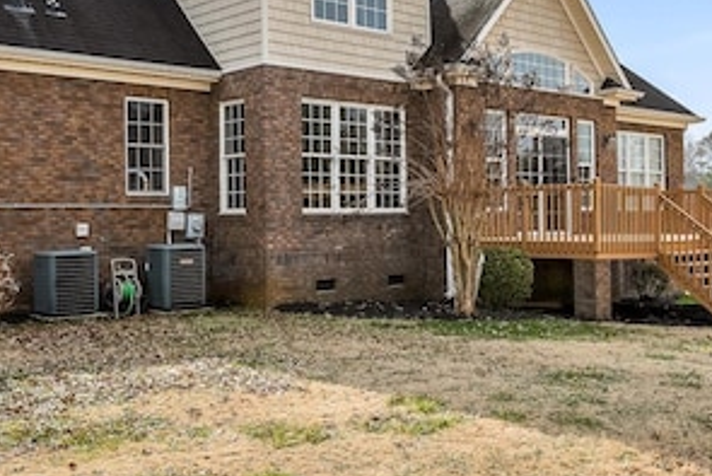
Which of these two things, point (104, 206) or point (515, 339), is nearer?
point (515, 339)

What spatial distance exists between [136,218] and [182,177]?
114 cm

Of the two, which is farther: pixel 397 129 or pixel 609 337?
pixel 397 129

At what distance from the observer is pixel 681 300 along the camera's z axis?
17084 millimetres

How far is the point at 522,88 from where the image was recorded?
15853mm

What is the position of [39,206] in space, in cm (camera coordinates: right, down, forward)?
(-482, -48, 1321)

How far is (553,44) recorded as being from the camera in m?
17.9

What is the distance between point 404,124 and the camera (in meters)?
16.2

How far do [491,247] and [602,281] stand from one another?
1.91 metres

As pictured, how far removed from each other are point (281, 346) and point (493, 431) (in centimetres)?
444

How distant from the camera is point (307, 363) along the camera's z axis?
937cm

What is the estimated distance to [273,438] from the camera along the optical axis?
6.24 metres

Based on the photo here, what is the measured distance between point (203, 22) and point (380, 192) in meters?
4.38

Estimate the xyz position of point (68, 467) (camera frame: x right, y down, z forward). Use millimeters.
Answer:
(-1846, 1472, 5554)

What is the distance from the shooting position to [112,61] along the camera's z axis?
45.3 feet

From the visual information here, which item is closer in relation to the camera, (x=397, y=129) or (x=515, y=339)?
(x=515, y=339)

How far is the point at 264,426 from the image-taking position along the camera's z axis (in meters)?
6.60

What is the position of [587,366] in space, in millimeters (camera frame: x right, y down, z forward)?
(2471, 1368, 9335)

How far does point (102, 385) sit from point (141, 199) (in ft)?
22.3

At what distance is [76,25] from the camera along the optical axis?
14164 mm

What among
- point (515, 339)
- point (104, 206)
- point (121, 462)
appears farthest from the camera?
point (104, 206)

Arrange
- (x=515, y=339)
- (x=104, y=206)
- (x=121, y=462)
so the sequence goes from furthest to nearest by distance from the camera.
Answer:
1. (x=104, y=206)
2. (x=515, y=339)
3. (x=121, y=462)

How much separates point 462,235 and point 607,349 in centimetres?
383
